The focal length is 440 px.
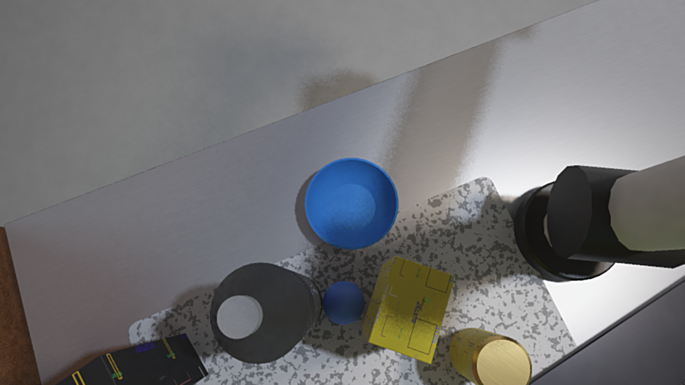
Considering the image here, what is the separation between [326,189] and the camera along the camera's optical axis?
64.7 centimetres

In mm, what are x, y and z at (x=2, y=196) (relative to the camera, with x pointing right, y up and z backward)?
(-1060, -13, -1383)

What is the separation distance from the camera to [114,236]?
648 millimetres

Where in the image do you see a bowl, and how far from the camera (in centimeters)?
(352,203), 64.9 centimeters

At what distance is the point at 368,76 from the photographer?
145.8 cm

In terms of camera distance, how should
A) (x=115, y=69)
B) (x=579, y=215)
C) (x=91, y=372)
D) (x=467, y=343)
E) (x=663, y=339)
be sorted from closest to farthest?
(x=91, y=372) → (x=579, y=215) → (x=467, y=343) → (x=663, y=339) → (x=115, y=69)

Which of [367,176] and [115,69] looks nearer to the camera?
[367,176]

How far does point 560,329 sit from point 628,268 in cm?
13.4

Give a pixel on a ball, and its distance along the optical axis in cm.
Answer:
[343,302], 56.7 cm

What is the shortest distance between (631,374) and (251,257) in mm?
536

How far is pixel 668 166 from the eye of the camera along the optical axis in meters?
0.388

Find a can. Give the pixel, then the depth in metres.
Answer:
(490, 358), 0.489 metres

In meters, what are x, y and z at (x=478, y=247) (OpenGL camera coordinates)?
(0.196, -0.079, -0.637)

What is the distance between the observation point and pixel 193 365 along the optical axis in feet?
1.887

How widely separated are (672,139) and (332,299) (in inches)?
22.26

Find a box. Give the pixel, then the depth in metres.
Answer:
(407, 308), 0.440 metres

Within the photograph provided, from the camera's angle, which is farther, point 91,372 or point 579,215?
point 579,215

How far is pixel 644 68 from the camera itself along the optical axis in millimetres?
696

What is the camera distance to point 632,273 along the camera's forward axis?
2.061 ft

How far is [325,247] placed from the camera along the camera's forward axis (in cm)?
64.0

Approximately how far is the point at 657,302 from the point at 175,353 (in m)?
0.641
